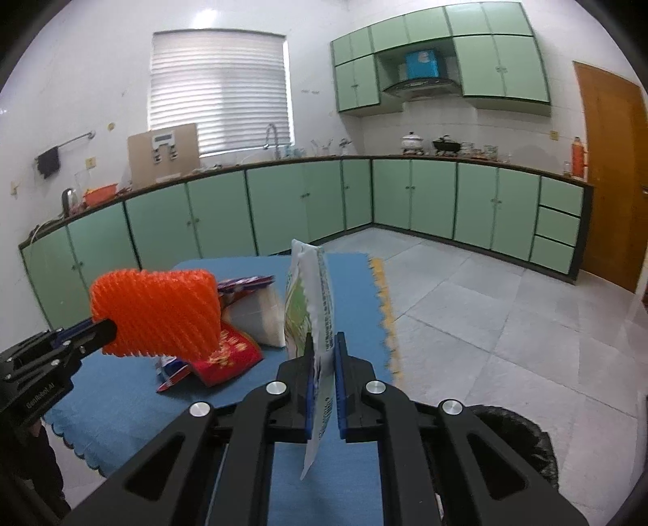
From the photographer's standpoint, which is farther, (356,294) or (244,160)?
(244,160)

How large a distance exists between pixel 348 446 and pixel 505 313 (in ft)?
4.288

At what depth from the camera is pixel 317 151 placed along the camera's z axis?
2.510 metres

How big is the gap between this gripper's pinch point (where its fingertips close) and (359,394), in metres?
0.054

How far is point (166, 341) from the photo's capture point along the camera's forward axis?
0.465ft

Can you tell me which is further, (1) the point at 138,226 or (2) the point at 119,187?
(2) the point at 119,187

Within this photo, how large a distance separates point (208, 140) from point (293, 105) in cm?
98.9

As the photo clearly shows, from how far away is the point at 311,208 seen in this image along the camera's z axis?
204.7 cm

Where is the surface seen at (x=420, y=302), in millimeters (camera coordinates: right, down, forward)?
(515, 146, 1266)

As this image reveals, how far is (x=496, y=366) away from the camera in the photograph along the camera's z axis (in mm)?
786

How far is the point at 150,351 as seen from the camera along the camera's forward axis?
0.142 metres

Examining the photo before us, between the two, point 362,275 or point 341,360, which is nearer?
point 341,360

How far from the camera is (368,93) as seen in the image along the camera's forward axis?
211.3 cm

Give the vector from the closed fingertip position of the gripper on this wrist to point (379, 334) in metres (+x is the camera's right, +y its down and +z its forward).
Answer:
(0.070, 0.040, 0.183)

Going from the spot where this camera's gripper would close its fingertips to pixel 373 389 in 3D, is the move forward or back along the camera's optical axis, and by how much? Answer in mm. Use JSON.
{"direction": "back", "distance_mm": 55}

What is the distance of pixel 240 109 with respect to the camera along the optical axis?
1.844 m

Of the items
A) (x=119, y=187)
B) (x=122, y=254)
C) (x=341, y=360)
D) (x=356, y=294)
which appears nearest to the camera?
(x=341, y=360)

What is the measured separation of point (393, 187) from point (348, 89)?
4.363 ft

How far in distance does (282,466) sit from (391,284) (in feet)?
4.556

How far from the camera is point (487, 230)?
1.672m

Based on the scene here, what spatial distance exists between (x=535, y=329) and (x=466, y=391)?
61.8 centimetres

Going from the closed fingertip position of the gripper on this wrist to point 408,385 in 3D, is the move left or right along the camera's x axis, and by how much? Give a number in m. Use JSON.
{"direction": "right", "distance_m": 0.300}

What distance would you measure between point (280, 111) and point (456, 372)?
259.3cm

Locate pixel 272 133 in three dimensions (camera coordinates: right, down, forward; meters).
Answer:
(-0.494, -1.358, 2.066)

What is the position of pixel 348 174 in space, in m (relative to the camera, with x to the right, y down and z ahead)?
(0.230, -0.954, 2.213)

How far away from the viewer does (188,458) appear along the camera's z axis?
4.3 cm

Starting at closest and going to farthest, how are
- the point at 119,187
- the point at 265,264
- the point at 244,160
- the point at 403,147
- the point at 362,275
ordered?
the point at 362,275
the point at 265,264
the point at 119,187
the point at 244,160
the point at 403,147
